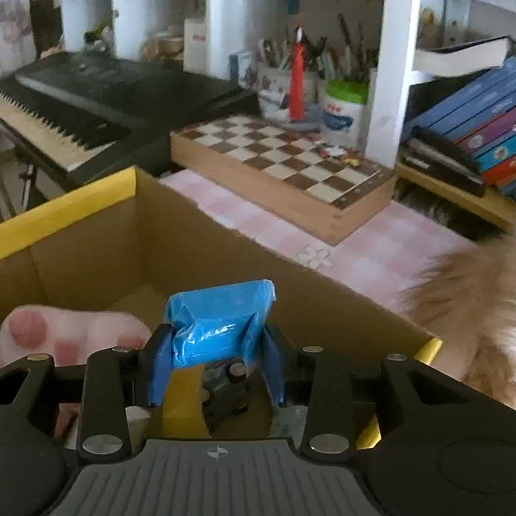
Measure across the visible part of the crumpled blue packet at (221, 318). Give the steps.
Physical size ≈ 2.8 cm
Endpoints: (216, 286), (228, 359)
Apparent size = √((228 - 216)² + (359 - 286)²) = 74 px
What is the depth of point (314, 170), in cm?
43.9
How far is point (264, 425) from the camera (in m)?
0.236
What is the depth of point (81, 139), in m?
0.596
